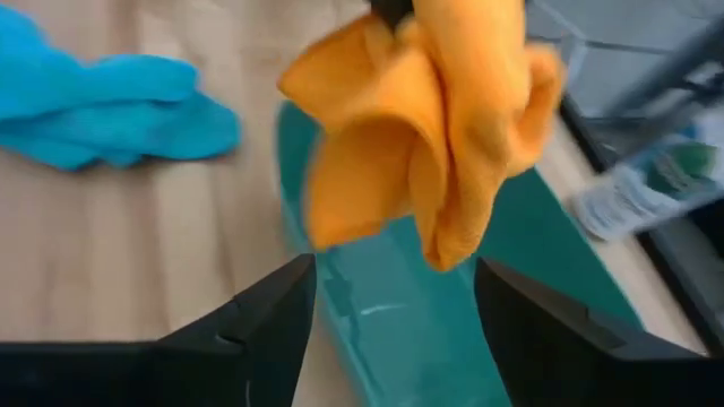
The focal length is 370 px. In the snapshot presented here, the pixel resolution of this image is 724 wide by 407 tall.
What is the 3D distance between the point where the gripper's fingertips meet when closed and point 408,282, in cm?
23.3

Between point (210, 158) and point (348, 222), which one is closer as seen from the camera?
point (348, 222)

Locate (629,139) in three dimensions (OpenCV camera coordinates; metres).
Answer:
(1.560, -0.387, 2.131)

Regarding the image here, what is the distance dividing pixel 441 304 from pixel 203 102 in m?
0.283

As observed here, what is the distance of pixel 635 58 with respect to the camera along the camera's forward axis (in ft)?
8.649

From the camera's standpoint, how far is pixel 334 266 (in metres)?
0.320

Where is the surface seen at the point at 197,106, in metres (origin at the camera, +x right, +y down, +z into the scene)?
(-0.148, -0.087, 0.323)

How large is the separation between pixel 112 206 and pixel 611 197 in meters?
0.485

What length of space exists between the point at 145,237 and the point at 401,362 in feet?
0.739

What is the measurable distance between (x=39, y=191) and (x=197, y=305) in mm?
148

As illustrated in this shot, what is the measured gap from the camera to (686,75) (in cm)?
183.1

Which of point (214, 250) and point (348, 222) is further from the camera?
point (214, 250)

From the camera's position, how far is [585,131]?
0.517 meters

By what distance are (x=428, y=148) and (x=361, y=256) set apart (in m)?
0.225

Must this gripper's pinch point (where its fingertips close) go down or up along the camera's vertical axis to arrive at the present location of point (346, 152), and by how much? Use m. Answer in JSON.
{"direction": "up", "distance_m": 0.036}

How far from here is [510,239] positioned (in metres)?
0.314

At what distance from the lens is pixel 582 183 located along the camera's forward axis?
1.593 feet

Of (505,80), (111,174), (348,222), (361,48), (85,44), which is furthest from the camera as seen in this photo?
(85,44)

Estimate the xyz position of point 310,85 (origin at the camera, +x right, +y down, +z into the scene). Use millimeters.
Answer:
(-28, -62, 189)

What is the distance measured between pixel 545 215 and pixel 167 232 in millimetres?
297

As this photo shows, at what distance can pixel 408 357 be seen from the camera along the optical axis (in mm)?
302

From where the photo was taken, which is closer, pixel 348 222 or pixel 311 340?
pixel 348 222

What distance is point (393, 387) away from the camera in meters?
0.287

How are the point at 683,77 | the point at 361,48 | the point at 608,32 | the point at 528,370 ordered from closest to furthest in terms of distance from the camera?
the point at 528,370
the point at 361,48
the point at 683,77
the point at 608,32

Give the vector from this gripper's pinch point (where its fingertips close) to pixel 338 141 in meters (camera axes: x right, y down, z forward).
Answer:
(-0.019, -0.039, 0.011)

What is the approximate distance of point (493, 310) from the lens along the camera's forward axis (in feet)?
0.304

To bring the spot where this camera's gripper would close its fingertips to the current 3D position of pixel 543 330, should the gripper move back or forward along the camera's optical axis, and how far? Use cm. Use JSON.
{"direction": "back", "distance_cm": 3.7}
